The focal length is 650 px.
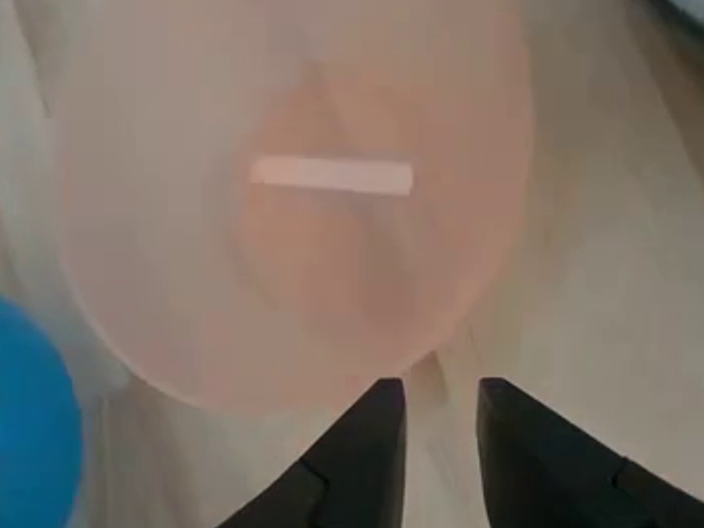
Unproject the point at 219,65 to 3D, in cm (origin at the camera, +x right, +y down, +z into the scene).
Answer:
(-5.7, -8.6, 29.2)

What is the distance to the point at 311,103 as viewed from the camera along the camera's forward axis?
27.8 centimetres

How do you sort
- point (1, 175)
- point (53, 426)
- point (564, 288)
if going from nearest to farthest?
point (564, 288) < point (53, 426) < point (1, 175)

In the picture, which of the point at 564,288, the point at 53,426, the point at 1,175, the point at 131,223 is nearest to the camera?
the point at 564,288

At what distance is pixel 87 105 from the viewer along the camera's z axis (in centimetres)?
24.3

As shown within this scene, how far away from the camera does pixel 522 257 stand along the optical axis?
23.8 cm

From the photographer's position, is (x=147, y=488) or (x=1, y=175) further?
(x=1, y=175)

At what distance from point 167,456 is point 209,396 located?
94 millimetres

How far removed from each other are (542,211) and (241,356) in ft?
0.399

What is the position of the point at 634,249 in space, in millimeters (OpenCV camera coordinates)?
(99, -5, 223)

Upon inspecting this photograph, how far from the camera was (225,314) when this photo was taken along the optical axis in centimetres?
25.7

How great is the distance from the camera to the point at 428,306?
25.0cm

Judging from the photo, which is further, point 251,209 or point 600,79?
point 251,209

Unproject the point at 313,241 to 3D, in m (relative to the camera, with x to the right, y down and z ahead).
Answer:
(-0.015, -0.009, 0.272)

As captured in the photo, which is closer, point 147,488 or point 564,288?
point 564,288

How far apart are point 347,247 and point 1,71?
220 mm

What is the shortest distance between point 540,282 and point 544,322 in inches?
0.58

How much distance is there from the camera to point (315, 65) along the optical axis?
0.916ft

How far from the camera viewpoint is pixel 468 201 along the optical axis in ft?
0.813

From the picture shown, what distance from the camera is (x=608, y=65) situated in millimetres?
233

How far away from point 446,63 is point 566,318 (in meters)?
0.109

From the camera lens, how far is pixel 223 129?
0.293m

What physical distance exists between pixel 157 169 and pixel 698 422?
222mm
